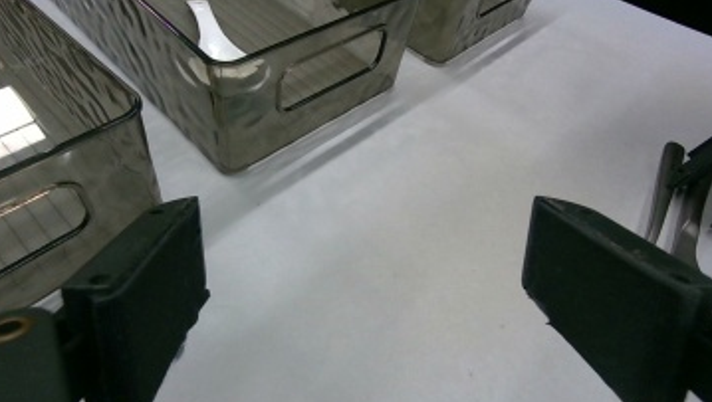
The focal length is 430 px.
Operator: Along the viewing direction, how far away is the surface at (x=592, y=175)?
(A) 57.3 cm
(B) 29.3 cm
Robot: (B) 29.3 cm
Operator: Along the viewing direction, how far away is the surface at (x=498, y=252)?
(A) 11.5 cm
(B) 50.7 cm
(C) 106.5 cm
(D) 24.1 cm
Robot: (D) 24.1 cm
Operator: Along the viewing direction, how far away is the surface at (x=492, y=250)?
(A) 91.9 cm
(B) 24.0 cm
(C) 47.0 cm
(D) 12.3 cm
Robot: (B) 24.0 cm
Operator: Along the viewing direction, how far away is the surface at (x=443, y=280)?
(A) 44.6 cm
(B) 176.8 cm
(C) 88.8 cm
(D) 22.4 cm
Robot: (D) 22.4 cm
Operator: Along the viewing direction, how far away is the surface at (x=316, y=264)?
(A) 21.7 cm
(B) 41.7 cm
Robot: (A) 21.7 cm
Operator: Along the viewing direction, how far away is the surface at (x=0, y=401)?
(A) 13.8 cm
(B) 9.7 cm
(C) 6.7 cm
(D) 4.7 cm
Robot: (D) 4.7 cm
